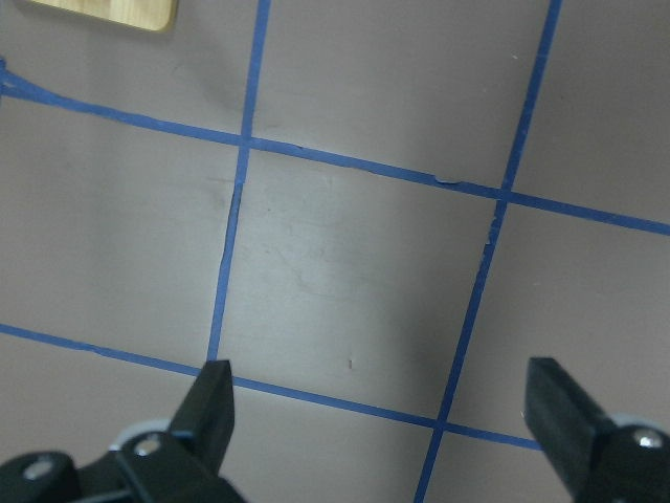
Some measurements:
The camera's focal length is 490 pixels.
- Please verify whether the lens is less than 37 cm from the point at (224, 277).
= no
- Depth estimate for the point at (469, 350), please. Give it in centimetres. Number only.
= 47.2
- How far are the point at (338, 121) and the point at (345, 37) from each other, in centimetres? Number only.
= 7.1
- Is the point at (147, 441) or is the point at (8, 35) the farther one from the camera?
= point at (8, 35)
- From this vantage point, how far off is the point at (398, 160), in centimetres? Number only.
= 44.0
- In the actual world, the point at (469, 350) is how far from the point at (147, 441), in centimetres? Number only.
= 41.4
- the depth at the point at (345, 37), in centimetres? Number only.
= 42.3
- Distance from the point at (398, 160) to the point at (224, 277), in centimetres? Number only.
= 19.8
